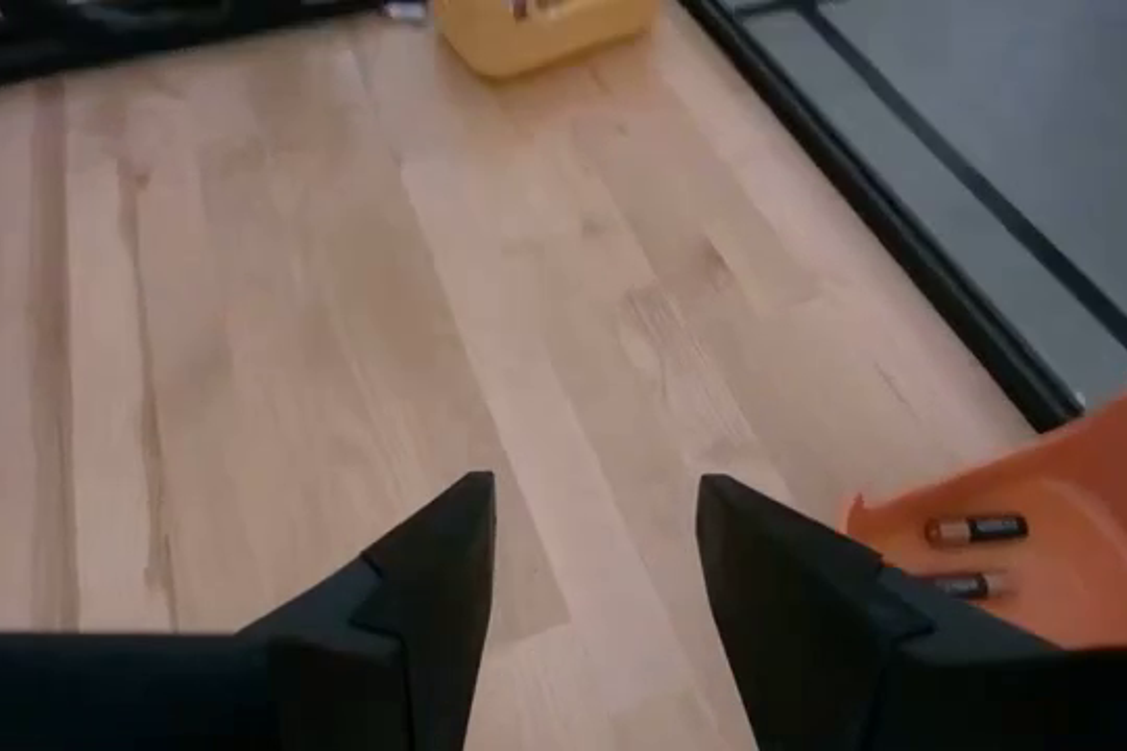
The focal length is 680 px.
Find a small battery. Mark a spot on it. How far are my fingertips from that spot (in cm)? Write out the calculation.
Where the fingertips would meet: pixel (603, 496), depth: about 10.9 cm
Small battery: pixel (990, 528), depth: about 34.9 cm
Ahead = object depth - fingertip depth = 34.9 - 10.9 = 24.0 cm
Right of the fingertips: about 22.5 cm
Down from the fingertips: about 5.9 cm
Distance = sqrt(ahead^2 + right^2 + down^2) = sqrt(24.0^2 + 22.5^2 + 5.9^2) = 33.4 cm
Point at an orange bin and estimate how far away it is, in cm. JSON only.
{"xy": [1102, 487], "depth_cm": 35.1}
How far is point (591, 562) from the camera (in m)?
0.356
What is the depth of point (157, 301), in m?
0.441
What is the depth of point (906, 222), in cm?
45.7
